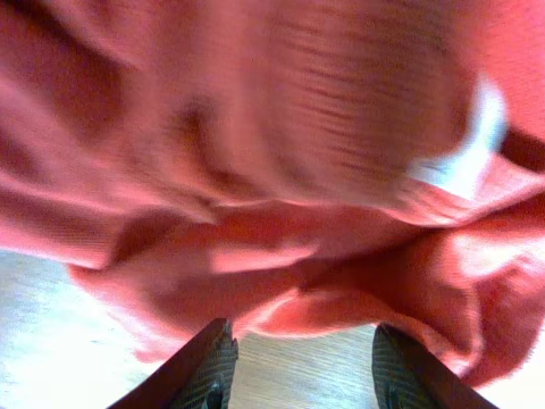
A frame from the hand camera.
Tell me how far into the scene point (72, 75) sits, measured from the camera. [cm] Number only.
13.8

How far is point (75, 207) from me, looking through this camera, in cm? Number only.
16.3

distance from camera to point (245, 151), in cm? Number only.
12.9

